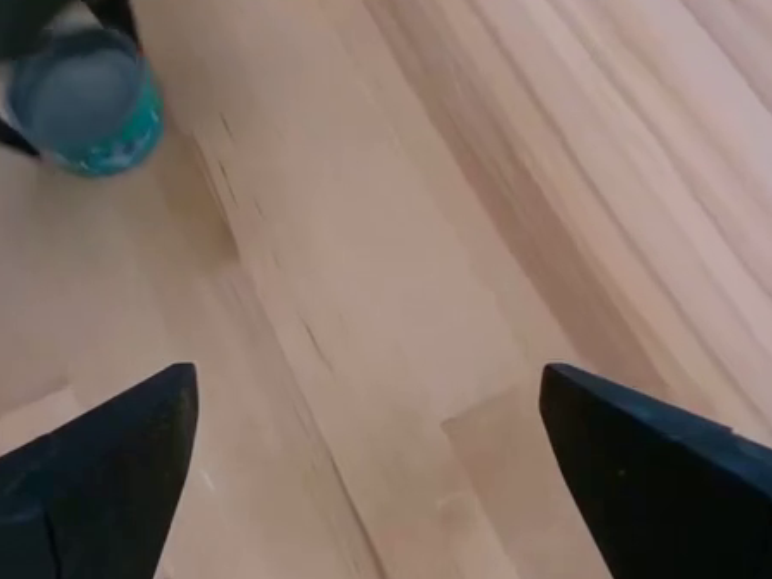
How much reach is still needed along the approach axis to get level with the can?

roughly 163 millimeters

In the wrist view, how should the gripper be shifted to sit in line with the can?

117 millimeters left, then 42 millimeters up

